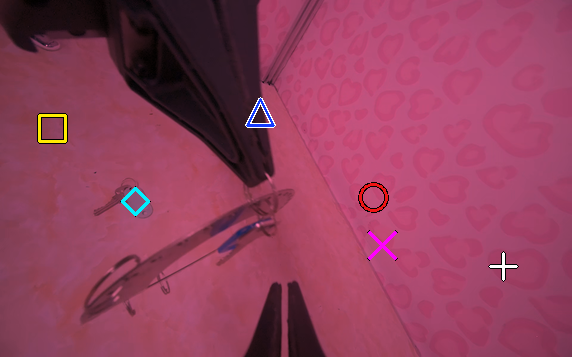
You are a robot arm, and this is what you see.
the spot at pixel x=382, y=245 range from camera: 53 centimeters
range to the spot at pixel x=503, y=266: 37 centimeters
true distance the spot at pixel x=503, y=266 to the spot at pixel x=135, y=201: 64 centimeters
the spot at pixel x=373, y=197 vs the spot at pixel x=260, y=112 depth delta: 46 centimeters
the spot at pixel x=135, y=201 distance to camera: 28 centimeters
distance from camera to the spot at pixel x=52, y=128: 28 centimeters
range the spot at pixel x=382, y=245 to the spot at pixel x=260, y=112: 56 centimeters
